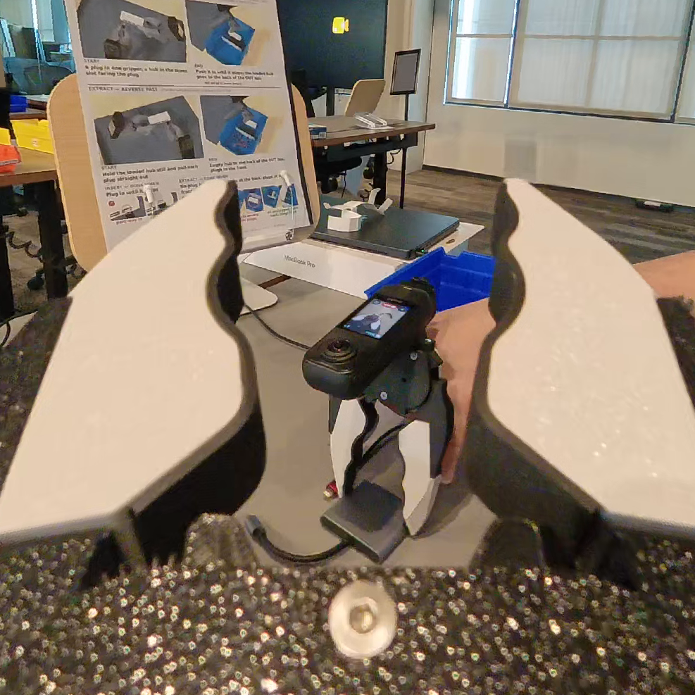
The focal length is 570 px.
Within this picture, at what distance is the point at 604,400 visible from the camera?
0.075 meters

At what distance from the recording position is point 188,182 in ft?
2.245

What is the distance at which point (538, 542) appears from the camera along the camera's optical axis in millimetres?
63

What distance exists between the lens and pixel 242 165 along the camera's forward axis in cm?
72.7

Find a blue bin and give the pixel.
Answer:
(434, 269)

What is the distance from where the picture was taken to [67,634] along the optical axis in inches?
2.19

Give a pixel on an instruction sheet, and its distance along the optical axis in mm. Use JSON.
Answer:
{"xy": [171, 53], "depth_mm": 640}

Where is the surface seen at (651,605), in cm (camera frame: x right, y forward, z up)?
(2.8, 5.8, -2.2)

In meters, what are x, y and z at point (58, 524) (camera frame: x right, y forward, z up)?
(-0.030, 0.067, -0.017)

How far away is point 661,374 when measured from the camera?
7.8 cm

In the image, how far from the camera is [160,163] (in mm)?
657

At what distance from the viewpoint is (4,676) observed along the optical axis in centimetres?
5.4
